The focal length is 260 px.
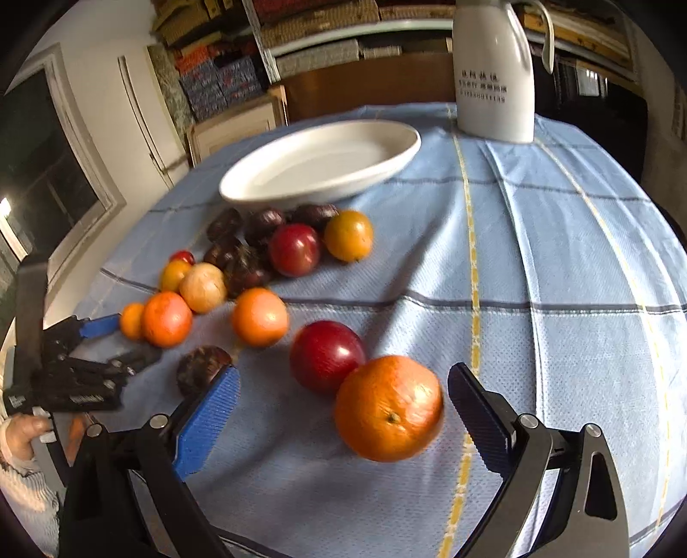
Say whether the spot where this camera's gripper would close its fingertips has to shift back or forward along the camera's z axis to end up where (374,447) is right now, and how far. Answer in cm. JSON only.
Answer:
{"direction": "back", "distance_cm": 4.1}

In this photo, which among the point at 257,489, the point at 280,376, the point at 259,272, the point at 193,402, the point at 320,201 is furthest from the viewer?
the point at 320,201

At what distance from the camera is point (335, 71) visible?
2.827 ft

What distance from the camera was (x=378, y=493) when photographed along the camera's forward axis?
0.10 m

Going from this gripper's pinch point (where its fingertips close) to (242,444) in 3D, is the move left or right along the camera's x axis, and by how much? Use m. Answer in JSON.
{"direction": "left", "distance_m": 0.059}

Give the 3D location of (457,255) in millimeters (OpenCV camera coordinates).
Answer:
(82, -27, 181)

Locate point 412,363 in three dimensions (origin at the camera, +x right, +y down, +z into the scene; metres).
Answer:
(0.028, 0.029, 0.104)

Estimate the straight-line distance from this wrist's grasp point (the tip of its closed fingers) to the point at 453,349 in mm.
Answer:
60

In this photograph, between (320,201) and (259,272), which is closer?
(259,272)

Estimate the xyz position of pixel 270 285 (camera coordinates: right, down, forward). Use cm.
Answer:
(-5.9, -0.6, 20.3)

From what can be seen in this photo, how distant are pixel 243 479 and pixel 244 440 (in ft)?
0.08

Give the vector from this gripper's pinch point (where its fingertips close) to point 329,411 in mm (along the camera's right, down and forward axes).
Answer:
(-10, 26, 0)

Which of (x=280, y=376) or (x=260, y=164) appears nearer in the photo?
(x=280, y=376)

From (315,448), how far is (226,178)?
0.33 meters

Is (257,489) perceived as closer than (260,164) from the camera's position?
Yes

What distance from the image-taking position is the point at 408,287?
0.542ft

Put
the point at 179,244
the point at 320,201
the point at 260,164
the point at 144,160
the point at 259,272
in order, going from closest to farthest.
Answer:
the point at 259,272, the point at 320,201, the point at 179,244, the point at 260,164, the point at 144,160

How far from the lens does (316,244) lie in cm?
18.4

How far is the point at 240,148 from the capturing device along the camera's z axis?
21.65 inches

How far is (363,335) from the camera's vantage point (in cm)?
15.6

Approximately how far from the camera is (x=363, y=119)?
0.48 metres

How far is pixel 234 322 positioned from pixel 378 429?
10.8cm

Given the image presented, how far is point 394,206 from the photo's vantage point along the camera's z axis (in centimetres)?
23.6

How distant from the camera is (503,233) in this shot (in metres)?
0.18

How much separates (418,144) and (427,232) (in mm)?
120

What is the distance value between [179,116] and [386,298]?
1706mm

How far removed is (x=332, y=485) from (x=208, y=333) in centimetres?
14.4
